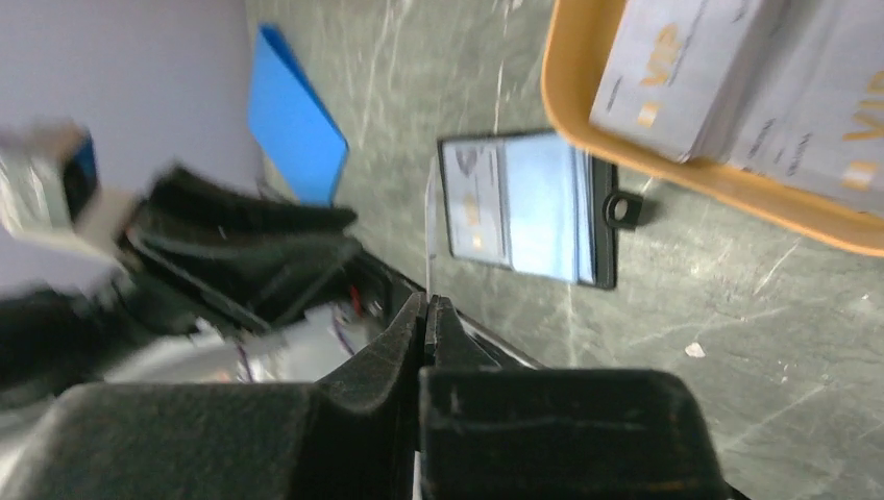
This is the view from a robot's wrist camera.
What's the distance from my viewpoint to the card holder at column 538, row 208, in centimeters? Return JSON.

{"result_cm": 30.9}

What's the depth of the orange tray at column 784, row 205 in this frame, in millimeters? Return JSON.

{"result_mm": 190}

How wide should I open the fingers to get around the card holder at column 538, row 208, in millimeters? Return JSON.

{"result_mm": 104}

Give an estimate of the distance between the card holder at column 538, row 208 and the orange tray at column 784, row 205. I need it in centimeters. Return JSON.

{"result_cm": 14.4}

